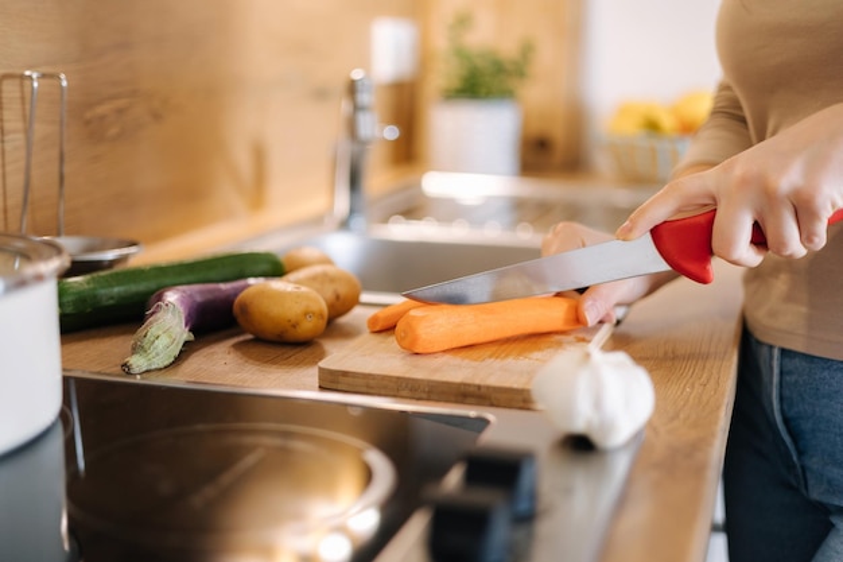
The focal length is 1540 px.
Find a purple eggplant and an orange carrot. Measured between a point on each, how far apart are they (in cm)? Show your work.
Purple eggplant: pixel (181, 321), depth ≈ 122.2 cm
Orange carrot: pixel (484, 322), depth ≈ 123.6 cm
Gap in the image plane ≈ 24.0 cm
Depth gap = 123.6 - 122.2 = 1.4 cm
Distance = sqrt(gap in the image plane^2 + depth gap^2) = sqrt(24.0^2 + 1.4^2) = 24.0 cm
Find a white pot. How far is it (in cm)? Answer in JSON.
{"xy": [476, 136], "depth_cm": 239.0}
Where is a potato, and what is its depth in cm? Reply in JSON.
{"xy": [280, 311], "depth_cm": 126.7}
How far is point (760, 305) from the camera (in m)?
1.350
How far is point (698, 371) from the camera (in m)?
1.221
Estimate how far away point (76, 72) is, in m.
1.478
